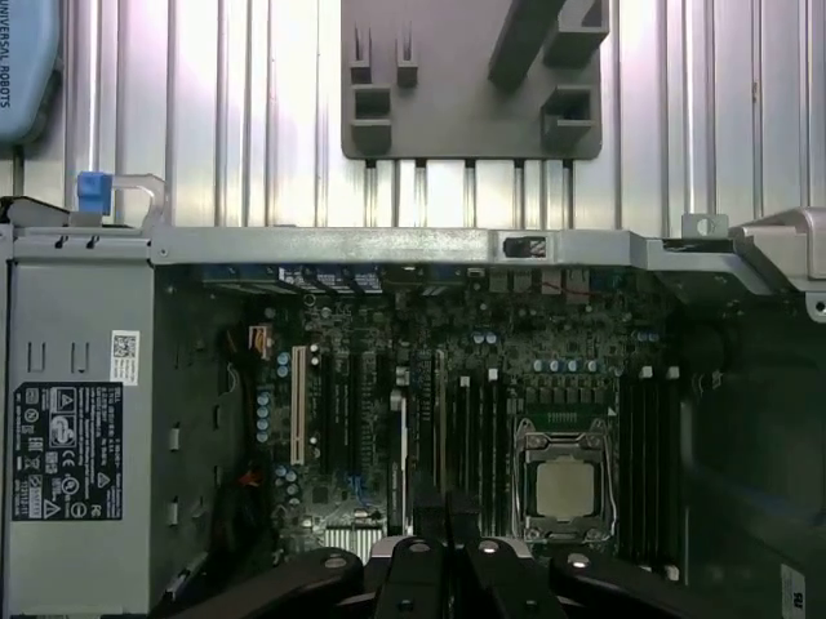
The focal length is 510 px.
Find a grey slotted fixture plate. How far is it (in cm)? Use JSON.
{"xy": [420, 99], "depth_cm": 40.4}
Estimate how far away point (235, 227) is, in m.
0.233
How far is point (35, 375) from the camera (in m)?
0.234
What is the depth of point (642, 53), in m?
0.417
